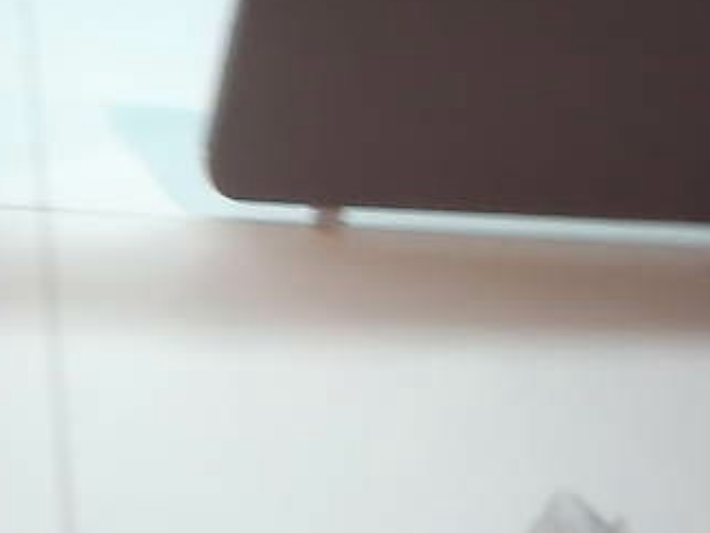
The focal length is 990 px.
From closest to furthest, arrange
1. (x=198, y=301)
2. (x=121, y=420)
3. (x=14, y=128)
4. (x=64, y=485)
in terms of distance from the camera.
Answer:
(x=64, y=485)
(x=121, y=420)
(x=198, y=301)
(x=14, y=128)

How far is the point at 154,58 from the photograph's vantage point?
91.7cm

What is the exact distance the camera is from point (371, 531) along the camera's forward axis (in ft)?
1.547

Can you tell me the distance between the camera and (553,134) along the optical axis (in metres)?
0.713

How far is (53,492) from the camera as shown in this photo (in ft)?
1.438

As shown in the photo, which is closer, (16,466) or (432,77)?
(16,466)

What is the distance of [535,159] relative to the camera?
720mm

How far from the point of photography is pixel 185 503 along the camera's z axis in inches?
17.90

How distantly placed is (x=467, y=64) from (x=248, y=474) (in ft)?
1.044

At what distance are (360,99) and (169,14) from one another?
0.464 meters

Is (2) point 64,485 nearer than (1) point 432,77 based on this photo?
Yes

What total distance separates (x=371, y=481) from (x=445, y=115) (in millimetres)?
276

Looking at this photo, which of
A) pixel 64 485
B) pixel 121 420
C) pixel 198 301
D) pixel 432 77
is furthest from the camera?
pixel 432 77

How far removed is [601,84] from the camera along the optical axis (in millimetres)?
700

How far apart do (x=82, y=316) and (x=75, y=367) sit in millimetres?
46

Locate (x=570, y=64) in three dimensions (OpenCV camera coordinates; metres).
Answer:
(0.144, -0.136, 0.684)

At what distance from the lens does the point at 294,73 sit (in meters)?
0.623

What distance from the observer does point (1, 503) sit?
425 mm

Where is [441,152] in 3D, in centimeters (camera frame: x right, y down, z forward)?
(5.9, -7.9, 69.2)

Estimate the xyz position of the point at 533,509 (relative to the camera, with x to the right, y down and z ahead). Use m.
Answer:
(0.087, 0.120, 0.515)

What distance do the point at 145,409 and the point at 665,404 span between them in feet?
1.033

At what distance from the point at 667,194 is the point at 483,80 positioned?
0.639ft

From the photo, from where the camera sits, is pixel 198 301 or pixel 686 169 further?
pixel 686 169
